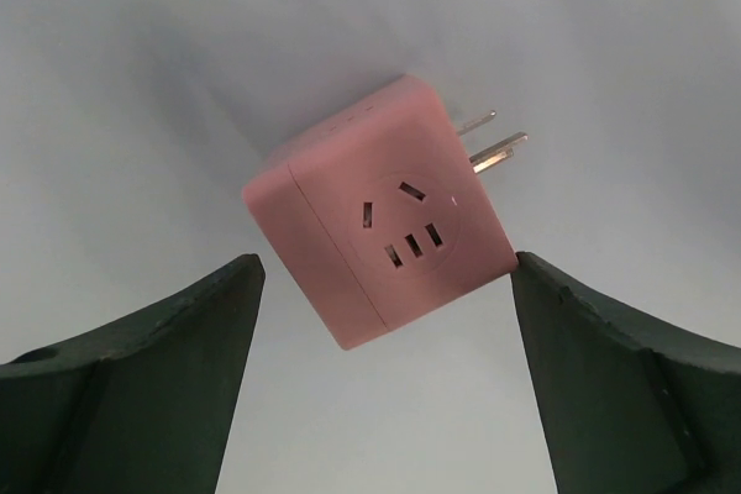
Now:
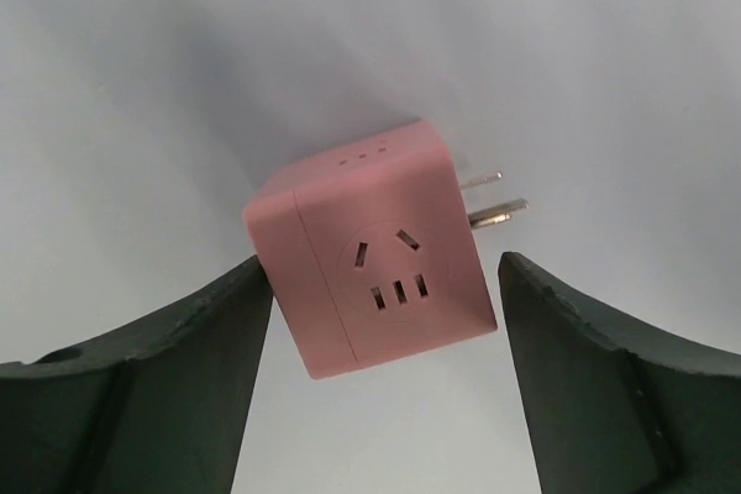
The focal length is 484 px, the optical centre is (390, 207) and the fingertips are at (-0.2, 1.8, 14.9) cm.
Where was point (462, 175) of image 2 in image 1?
[457, 122]
